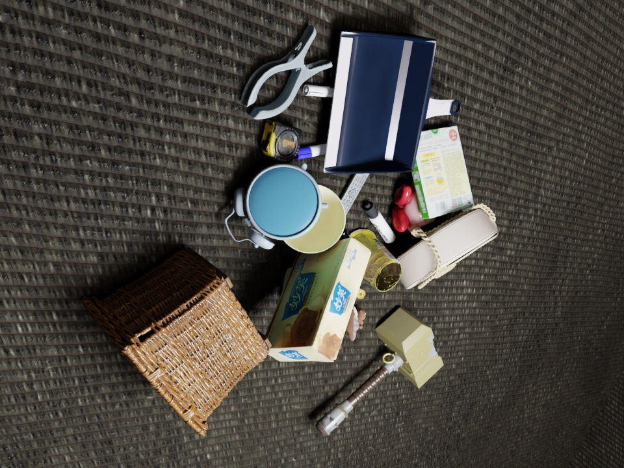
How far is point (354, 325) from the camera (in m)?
1.256
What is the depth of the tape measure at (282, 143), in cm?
96.4
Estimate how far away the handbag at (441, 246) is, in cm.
123.8
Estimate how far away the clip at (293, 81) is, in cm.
90.9
